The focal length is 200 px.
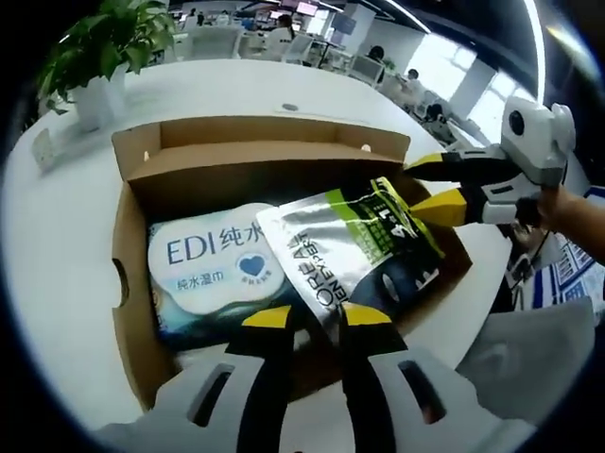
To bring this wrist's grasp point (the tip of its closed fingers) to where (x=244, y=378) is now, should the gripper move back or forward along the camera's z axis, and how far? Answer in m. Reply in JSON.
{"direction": "back", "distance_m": 0.078}

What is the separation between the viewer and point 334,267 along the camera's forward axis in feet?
0.46

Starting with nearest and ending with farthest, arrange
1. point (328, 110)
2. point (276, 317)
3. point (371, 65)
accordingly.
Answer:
point (276, 317)
point (328, 110)
point (371, 65)

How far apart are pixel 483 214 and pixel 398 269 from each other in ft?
0.29

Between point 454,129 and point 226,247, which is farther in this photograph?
point 454,129

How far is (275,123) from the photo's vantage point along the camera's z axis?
0.28 meters

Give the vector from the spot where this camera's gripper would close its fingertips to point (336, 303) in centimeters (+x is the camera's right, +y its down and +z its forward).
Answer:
(1.9, 0.6, 0.1)

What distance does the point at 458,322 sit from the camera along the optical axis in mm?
219

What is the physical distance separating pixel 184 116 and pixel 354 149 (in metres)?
0.33

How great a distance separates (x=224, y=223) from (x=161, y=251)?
54 millimetres

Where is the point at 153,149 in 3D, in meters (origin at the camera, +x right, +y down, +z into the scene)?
(-0.188, -0.082, 0.174)

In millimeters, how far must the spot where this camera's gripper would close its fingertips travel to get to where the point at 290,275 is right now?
18

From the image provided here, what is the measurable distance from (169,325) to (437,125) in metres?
5.03

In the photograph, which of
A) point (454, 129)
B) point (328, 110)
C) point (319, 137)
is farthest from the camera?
point (454, 129)

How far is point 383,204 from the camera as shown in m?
0.19

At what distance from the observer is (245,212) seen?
147 millimetres

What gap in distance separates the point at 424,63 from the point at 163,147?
6.18 m

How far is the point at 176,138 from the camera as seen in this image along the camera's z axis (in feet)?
0.70

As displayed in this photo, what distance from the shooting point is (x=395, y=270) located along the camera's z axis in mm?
153

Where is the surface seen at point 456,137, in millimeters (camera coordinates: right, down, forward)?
(1561, -876, 1612)

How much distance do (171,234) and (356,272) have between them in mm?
140

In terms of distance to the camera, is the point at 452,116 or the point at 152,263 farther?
the point at 452,116

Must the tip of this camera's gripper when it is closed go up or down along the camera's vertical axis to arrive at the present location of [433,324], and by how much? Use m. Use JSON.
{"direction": "down", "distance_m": 0.094}

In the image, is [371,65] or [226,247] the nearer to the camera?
[226,247]

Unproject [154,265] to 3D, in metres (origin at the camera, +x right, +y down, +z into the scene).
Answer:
(-0.108, 0.033, 0.105)

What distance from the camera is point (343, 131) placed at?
12.91 inches

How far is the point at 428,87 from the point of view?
12.241 feet
